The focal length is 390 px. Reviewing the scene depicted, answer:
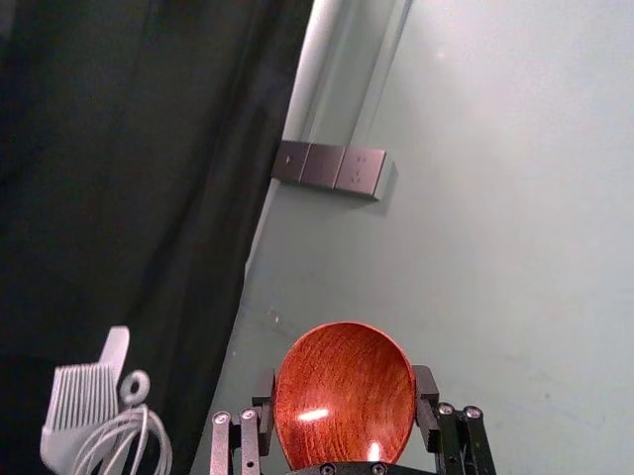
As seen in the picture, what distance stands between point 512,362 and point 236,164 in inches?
24.96

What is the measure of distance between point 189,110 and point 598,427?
32.89 inches

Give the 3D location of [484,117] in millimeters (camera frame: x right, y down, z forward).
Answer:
(287, -206, 660)

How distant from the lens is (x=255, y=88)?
2.722 ft

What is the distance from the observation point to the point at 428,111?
719 mm

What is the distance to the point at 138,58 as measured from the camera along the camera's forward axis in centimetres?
69.1

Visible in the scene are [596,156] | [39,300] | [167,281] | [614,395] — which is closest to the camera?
[614,395]

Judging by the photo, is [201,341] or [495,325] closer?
[495,325]

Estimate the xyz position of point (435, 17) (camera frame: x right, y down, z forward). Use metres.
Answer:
(0.228, -0.425, 0.742)

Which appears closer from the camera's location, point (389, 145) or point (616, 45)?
point (616, 45)

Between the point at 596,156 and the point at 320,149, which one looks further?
the point at 320,149

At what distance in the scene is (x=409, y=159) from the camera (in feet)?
2.37

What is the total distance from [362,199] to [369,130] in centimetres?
14.4

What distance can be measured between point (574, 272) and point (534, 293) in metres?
0.06

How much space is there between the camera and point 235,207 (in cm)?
84.7

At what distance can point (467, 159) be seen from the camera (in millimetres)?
664

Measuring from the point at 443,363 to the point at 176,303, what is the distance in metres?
0.55

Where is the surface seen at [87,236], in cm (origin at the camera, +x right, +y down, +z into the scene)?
(-41.7, -0.4, 70.6)

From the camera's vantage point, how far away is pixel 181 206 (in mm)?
799

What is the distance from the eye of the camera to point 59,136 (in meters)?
0.64

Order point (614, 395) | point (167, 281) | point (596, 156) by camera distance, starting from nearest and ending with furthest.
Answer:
point (614, 395), point (596, 156), point (167, 281)

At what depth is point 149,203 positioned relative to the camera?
759 millimetres

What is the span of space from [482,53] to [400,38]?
175 mm
